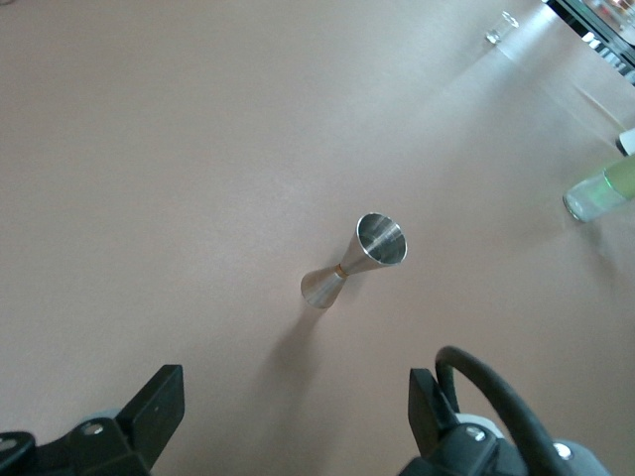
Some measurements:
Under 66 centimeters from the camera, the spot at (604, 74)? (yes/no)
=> No.
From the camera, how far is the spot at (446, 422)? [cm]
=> Around 11.4 centimeters.
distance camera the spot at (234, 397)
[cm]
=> Around 31.4 centimeters.
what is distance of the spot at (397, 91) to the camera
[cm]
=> Around 66.4 centimeters.
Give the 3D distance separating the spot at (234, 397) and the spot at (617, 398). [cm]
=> Around 55.3 centimeters.
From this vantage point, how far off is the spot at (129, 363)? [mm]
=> Around 291 millimeters.
